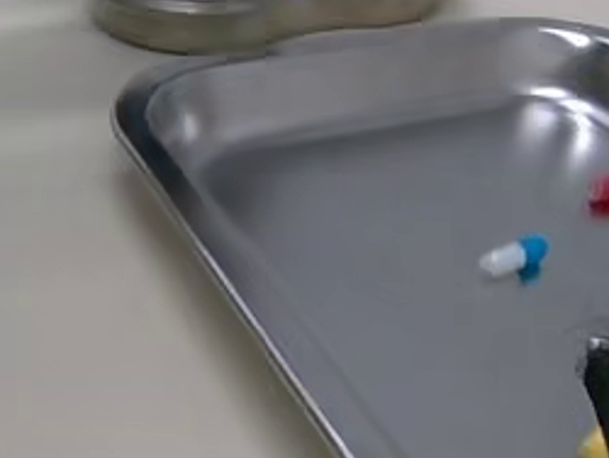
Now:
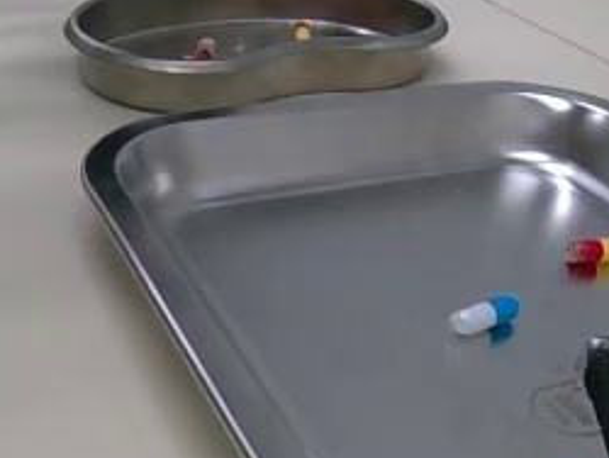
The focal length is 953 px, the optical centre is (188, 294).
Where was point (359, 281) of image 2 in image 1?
[388, 223]
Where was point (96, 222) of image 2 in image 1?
[129, 171]
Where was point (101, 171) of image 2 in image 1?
[131, 119]
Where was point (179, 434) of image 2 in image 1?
[225, 380]
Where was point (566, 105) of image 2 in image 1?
[584, 41]
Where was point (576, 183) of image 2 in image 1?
[594, 120]
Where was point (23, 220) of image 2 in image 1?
[50, 168]
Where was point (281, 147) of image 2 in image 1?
[304, 89]
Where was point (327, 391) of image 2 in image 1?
[366, 334]
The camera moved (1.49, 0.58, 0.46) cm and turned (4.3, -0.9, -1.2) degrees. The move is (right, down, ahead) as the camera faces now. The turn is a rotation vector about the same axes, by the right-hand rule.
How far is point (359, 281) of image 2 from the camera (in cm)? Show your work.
Match in image 1: (388, 223)
Lens distortion: small
With the camera's turn undone = (388, 223) rotated by (-4.3, 0.9, 1.2) degrees = (404, 299)
Disparity in x = 404 - 359 = 45 px
Pixels from centre = 404 - 188 = 216 px
Depth = (focal length × move right - pixels from centre × move ahead) / disparity = (953 × 1.49 - 216 × 0.46) / 45 = (1419.97 - 99.36) / 45 = 1320.61 / 45 = 29.3 cm
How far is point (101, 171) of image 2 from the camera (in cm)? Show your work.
Match in image 1: (131, 119)
Lens distortion: small
With the camera's turn undone = (131, 119) rotated by (-4.3, 0.9, 1.2) degrees = (149, 191)
Disparity in x = 149 - 101 = 48 px
Pixels from centre = 149 - 188 = -39 px
Depth = (focal length × move right - pixels from centre × move ahead) / disparity = (953 × 1.49 - (-39) × 0.46) / 48 = (1419.97 - (-17.94)) / 48 = 1437.91 / 48 = 30.0 cm
